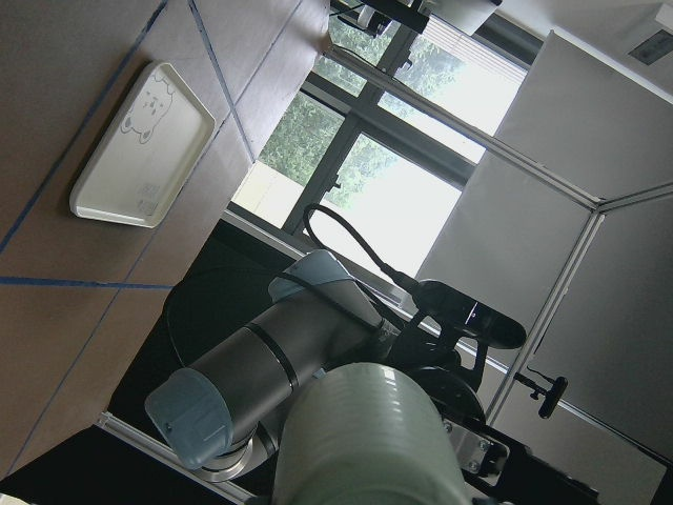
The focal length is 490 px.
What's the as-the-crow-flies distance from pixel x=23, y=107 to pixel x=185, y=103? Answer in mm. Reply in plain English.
That's roughly 322 mm.
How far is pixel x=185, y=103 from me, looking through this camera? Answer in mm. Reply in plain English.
740 mm, roughly.
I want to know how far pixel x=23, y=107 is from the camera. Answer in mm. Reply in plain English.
The camera is 437 mm from pixel x=23, y=107.
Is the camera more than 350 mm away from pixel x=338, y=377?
no
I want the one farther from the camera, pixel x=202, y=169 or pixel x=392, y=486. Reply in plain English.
Pixel x=202, y=169 is deeper.
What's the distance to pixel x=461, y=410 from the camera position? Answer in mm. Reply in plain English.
Somewhere near 344 mm.
